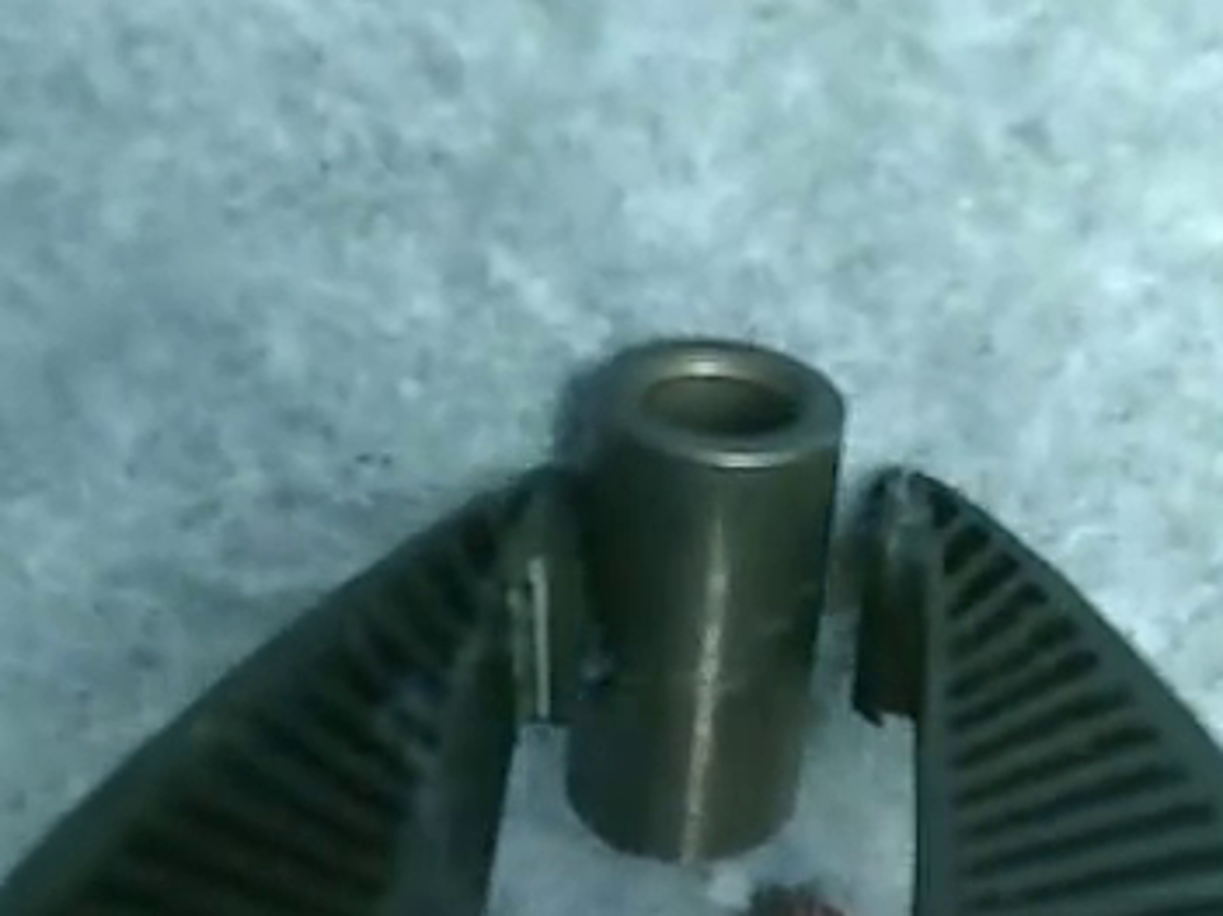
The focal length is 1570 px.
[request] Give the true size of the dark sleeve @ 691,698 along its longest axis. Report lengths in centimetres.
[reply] 3.9 cm
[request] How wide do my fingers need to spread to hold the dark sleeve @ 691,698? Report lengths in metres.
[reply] 0.017 m
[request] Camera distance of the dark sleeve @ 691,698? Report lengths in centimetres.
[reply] 10.9 cm
